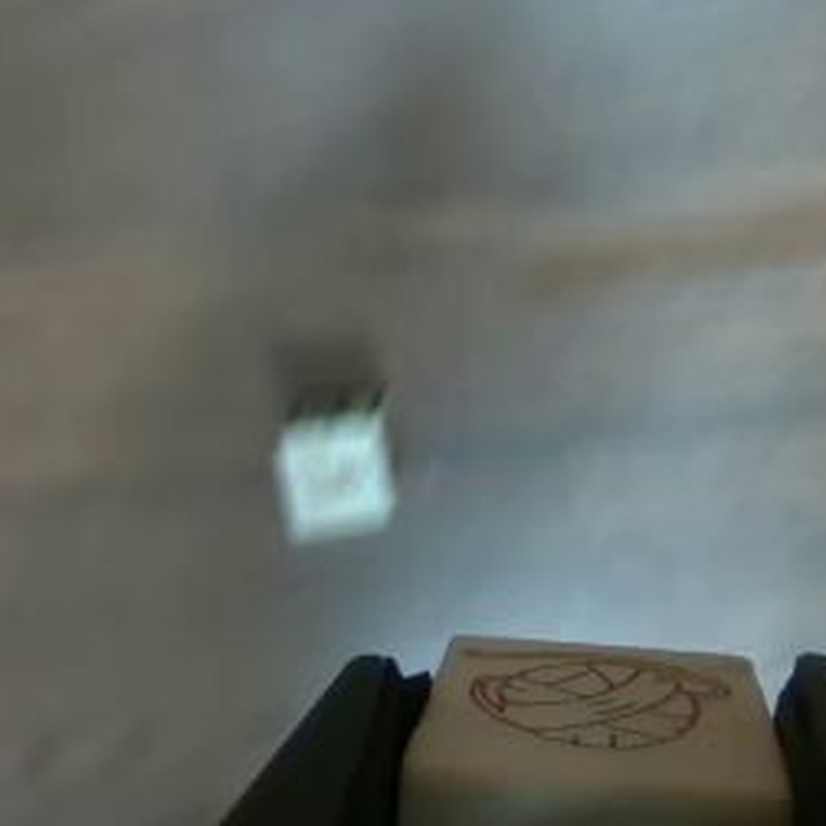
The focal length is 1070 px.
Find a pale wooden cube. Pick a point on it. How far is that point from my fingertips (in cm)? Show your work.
Where the fingertips would meet: at (553, 720), depth ~ 9.5 cm
Pale wooden cube: at (594, 771), depth ~ 7.6 cm
Forward = object depth - fingertip depth = 7.6 - 9.5 = -1.9 cm
Right of the fingertips ~ 0.3 cm
Down from the fingertips ~ -0.3 cm
Straight-line distance = sqrt(forward**2 + right**2 + down**2) = sqrt((-1.9)**2 + 0.3**2 + (-0.3)**2) = 1.9 cm
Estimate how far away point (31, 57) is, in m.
0.304
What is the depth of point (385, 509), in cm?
34.3
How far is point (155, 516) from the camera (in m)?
0.340
